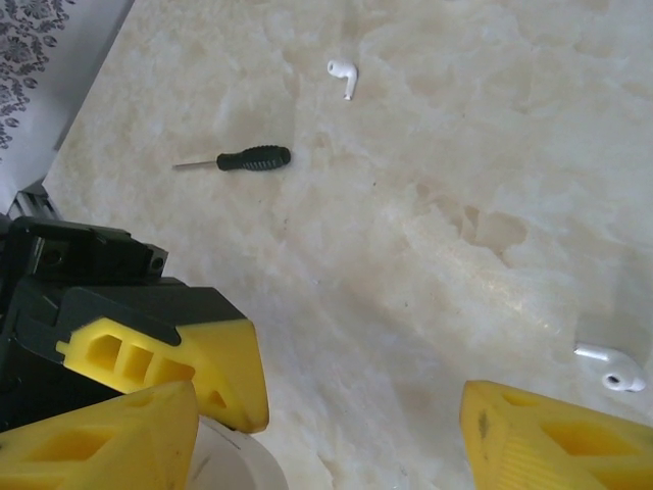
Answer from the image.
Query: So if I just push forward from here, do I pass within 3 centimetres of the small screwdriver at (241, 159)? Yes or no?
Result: no
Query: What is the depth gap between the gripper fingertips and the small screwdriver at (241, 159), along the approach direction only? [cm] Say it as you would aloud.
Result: twenty-seven centimetres
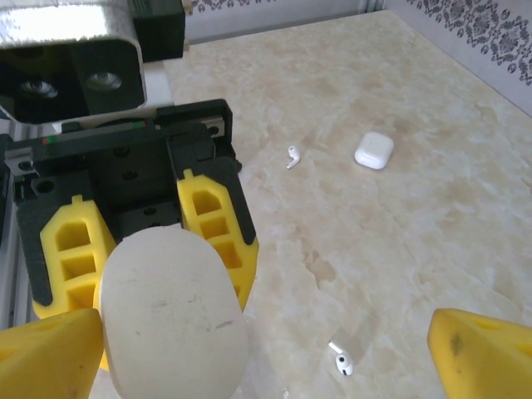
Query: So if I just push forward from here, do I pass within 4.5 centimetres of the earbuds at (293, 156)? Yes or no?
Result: no
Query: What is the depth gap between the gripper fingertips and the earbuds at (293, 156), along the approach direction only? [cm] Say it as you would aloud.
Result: thirty-six centimetres
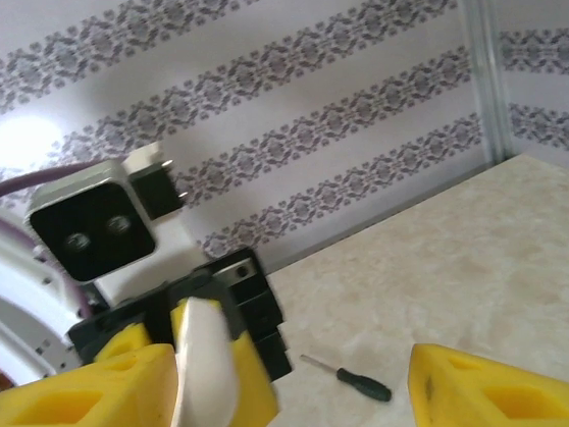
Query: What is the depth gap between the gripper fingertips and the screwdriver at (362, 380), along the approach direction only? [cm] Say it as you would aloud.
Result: twenty-seven centimetres
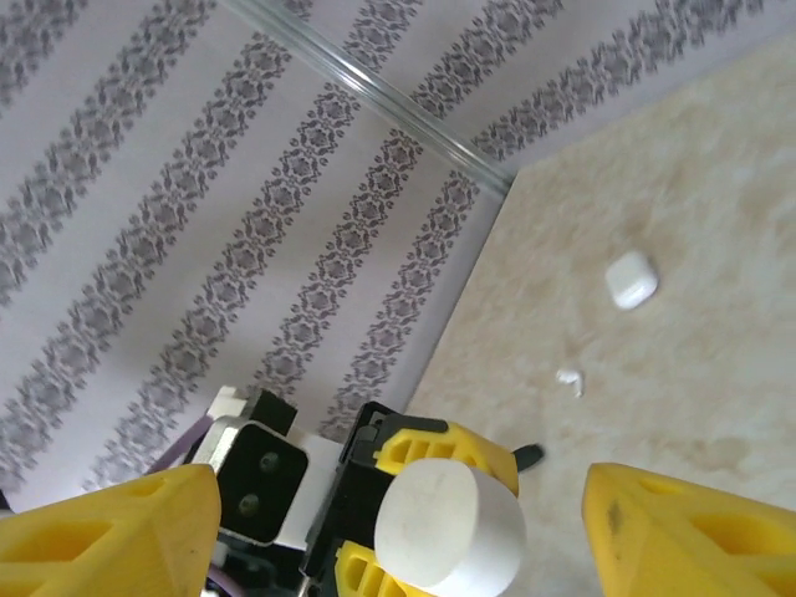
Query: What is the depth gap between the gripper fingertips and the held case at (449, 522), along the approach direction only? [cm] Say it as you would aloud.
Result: three centimetres
